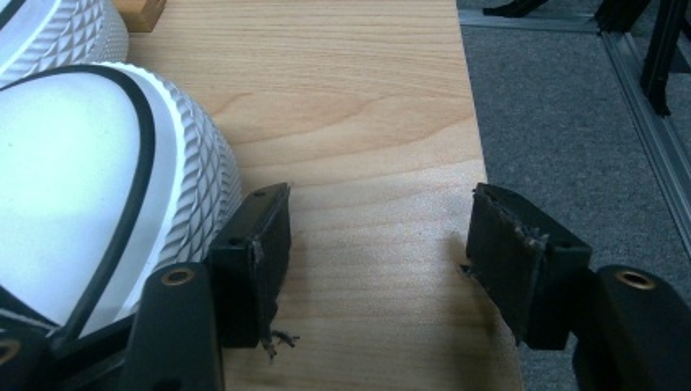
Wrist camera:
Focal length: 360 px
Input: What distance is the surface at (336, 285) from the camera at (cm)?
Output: about 10.4 cm
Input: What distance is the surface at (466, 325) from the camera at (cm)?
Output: about 9.8 cm
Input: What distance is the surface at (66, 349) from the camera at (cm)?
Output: about 5.3 cm
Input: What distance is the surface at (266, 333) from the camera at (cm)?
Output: about 6.9 cm
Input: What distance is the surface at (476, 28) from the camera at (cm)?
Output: about 104.6 cm
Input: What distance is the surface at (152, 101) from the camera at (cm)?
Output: about 8.2 cm
